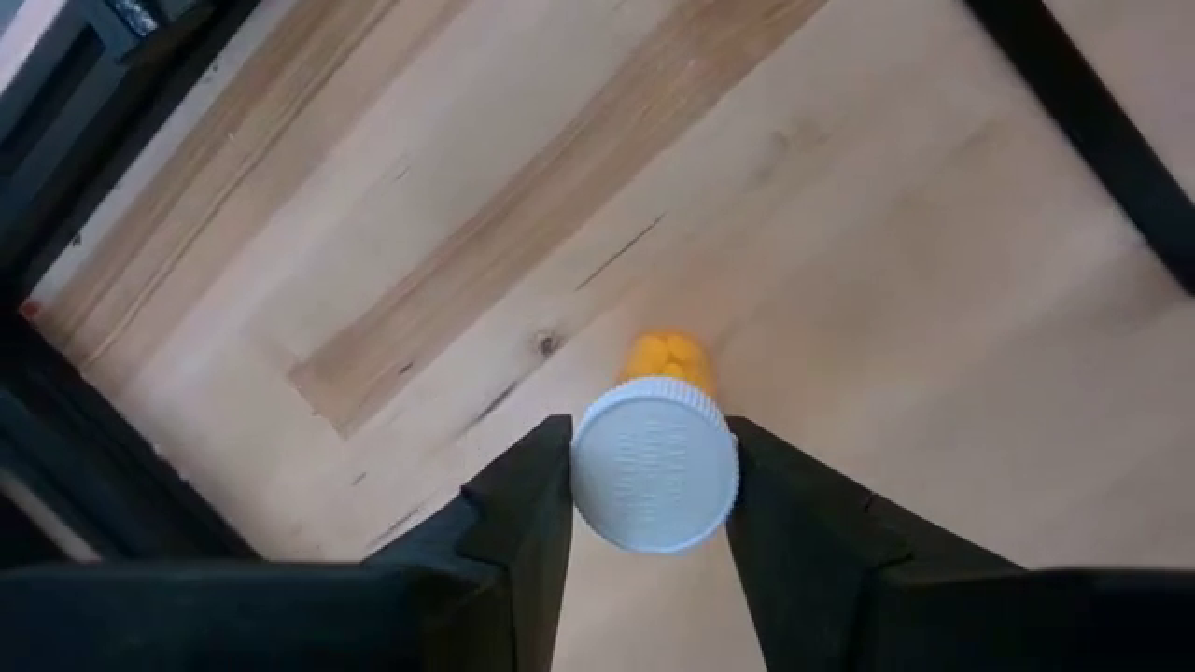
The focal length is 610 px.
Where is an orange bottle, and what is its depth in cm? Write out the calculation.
Pixel: (652, 458)
Opposite edges: (572, 442), (736, 442)
Size in the image = 736 - 572 = 164 px
Physical size ≈ 2.4 cm
Distance from the camera = focal length * physical size / size in the image = 610 * 2.4 / 164 = 8.9 cm
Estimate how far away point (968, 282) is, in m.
0.139
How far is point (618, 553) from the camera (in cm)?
16.6
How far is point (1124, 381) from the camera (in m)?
0.139
